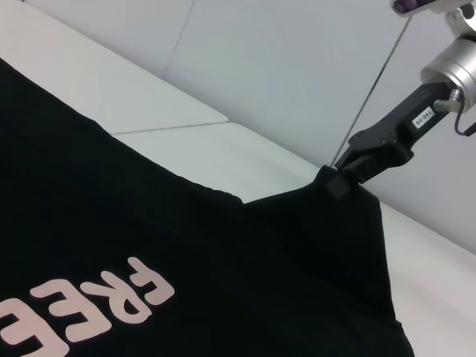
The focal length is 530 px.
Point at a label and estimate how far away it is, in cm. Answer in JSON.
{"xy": [428, 114], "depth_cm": 52.6}
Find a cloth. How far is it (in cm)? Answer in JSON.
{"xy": [74, 249], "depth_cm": 39.9}
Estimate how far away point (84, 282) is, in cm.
36.8
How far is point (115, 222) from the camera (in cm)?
45.5
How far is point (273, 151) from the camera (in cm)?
87.5
